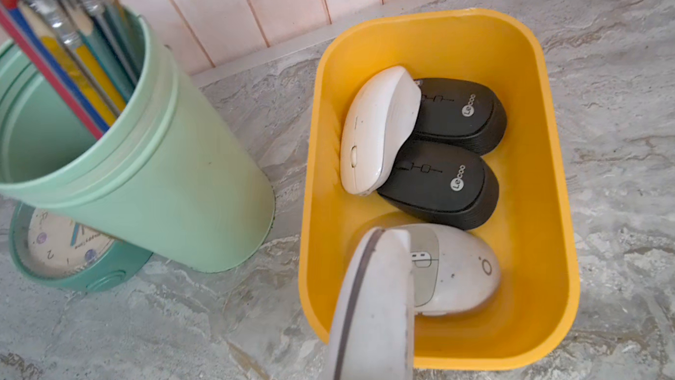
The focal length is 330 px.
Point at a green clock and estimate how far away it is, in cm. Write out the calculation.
Pixel: (62, 244)
Edges: (8, 235), (132, 276)
Size in the image = sqrt((132 - 8)^2 + (276 - 235)^2) = 131 px
Actual size ≈ 10.6 cm
Distance = focal length * actual size / size in the image = 330 * 10.6 / 131 = 26.7 cm
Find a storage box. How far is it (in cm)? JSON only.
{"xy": [545, 220], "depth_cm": 20.1}
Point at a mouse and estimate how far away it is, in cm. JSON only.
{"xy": [461, 271], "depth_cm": 21.5}
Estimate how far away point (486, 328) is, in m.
0.230
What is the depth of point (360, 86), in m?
0.275
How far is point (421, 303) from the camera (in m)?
0.211
